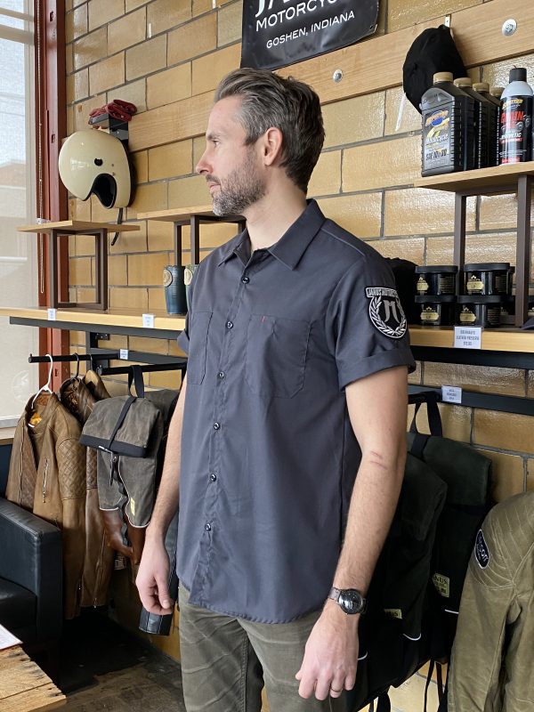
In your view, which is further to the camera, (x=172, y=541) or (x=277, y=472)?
(x=172, y=541)

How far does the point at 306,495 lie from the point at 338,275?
0.40 m

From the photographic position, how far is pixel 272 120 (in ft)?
4.50

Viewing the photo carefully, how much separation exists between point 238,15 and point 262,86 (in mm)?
1160

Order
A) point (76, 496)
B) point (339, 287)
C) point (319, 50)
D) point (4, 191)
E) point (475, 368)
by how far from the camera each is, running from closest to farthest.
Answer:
1. point (339, 287)
2. point (475, 368)
3. point (319, 50)
4. point (76, 496)
5. point (4, 191)

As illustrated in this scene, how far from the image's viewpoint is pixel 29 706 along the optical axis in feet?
4.65

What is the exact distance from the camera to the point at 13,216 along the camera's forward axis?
3.40 m

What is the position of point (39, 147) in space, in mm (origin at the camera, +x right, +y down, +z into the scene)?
(-1093, -1003, 3424)

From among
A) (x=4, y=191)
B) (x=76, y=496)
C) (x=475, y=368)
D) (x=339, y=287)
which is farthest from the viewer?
(x=4, y=191)

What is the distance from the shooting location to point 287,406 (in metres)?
1.28

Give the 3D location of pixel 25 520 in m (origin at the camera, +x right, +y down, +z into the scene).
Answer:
(-0.88, 0.60, 2.59)

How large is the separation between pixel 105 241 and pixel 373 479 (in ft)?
6.48

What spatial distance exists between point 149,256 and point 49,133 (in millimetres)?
1033

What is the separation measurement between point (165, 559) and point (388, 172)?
1.16 metres

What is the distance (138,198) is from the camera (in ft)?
9.45

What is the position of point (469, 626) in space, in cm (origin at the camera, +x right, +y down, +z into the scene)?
(41, 54, 143)

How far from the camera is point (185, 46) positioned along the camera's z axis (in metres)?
2.60

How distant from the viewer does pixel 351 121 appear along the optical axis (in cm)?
204

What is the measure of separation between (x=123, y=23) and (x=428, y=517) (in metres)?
2.41

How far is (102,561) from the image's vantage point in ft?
8.75

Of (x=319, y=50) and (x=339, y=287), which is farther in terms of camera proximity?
(x=319, y=50)

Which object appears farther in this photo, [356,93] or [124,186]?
[124,186]

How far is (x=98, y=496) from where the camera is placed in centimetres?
245
